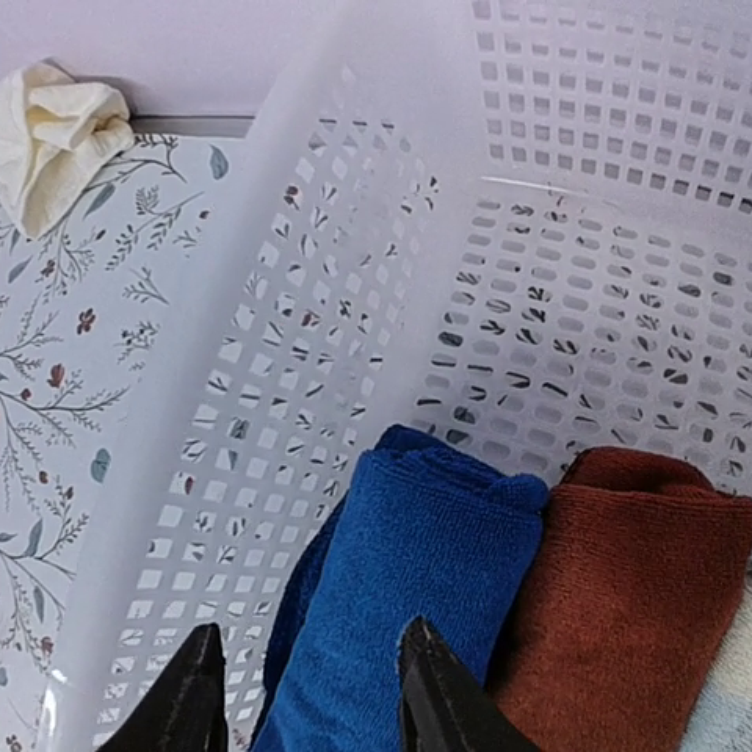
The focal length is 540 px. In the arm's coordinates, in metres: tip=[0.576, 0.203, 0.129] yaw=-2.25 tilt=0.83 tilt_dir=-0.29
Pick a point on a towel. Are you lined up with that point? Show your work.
Towel: pixel (46, 129)
Going straight down, the gripper lands at: (385, 608)
Gap right in the image ≈ -0.235 m
Gap up in the image ≈ 0.300 m
Image right, in the arm's axes = (cos(yaw), sin(yaw)) = (cos(-2.25), sin(-2.25)) = (-0.628, -0.778)
Image up, in the arm's axes = (-sin(yaw), cos(yaw)) = (0.778, -0.628)
Move = gap right · image right + gap up · image up = -0.235 · (-0.628, -0.778) + 0.300 · (0.778, -0.628) = (0.381, -0.006) m
Target = tip + move = (0.576, 0.203) + (0.381, -0.006) = (0.957, 0.197) m
Length of the move = √(0.381² + (-0.006)²) = 0.381 m
Lined up (within 0.02 m)? 0.381 ≥ 0.02, so no
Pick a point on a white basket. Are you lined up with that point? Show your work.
White basket: pixel (513, 220)
Going straight down, the gripper lands at: (385, 608)
Gap right in the image ≈ 0.054 m
Gap up in the image ≈ 0.150 m
Image right, in the arm's axes = (cos(yaw), sin(yaw)) = (cos(-2.25), sin(-2.25)) = (-0.628, -0.778)
Image up, in the arm's axes = (-sin(yaw), cos(yaw)) = (0.778, -0.628)
Move = gap right · image right + gap up · image up = 0.054 · (-0.628, -0.778) + 0.150 · (0.778, -0.628) = (0.083, -0.136) m
Target = tip + move = (0.576, 0.203) + (0.083, -0.136) = (0.659, 0.067) m
Length of the move = √(0.083² + (-0.136)²) = 0.159 m
Lined up (within 0.02 m)? 0.159 ≥ 0.02, so no
